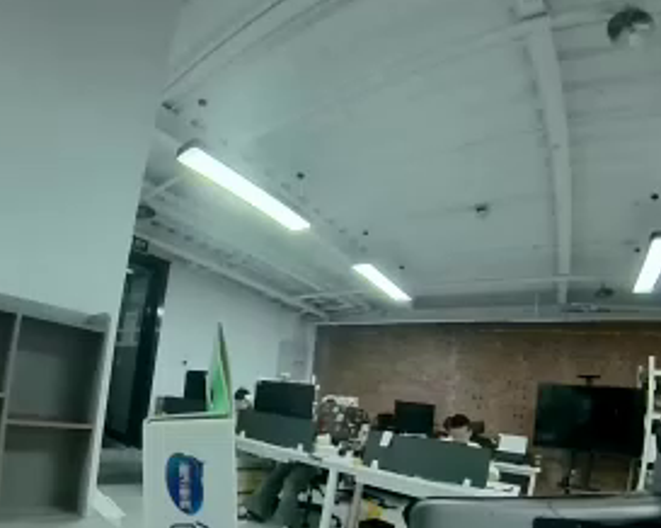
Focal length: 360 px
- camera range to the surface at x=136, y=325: 12.3 feet.
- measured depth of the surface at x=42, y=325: 2.6 feet.
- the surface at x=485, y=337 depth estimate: 16.9 feet.
